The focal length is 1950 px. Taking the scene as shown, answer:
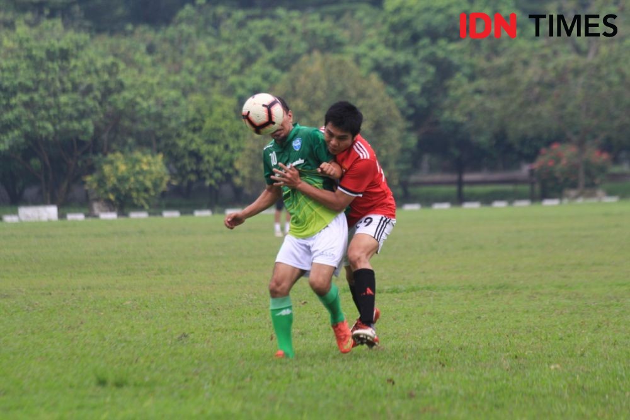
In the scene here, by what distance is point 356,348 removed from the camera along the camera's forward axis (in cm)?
1598

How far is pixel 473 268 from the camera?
104ft

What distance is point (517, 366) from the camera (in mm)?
13750

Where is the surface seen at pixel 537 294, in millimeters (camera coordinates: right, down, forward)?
(2805, 1062, 24641)

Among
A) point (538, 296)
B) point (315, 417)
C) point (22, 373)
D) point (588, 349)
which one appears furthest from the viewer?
point (538, 296)

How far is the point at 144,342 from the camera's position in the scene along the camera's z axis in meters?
16.3

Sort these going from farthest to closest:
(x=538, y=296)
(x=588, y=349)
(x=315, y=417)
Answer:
(x=538, y=296)
(x=588, y=349)
(x=315, y=417)

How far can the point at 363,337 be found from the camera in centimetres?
1474

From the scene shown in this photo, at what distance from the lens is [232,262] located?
35.0 meters

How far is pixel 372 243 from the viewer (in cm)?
1566

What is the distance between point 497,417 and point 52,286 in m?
17.0

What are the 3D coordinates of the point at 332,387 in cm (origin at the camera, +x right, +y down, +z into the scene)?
(11, 109, 1202)

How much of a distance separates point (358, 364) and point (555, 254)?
2384 cm

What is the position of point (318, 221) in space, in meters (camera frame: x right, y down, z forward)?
(0.03, 0.09, 15.05)

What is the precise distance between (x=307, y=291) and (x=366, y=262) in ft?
33.5

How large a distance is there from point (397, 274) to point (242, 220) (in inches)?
577

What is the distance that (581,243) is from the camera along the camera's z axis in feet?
139

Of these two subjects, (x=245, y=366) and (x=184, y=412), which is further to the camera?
(x=245, y=366)

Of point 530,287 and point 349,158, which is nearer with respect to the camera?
point 349,158

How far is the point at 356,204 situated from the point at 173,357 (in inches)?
93.6

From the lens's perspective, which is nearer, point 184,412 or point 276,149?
point 184,412

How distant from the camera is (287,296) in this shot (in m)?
14.9

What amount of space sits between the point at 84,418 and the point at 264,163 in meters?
5.30
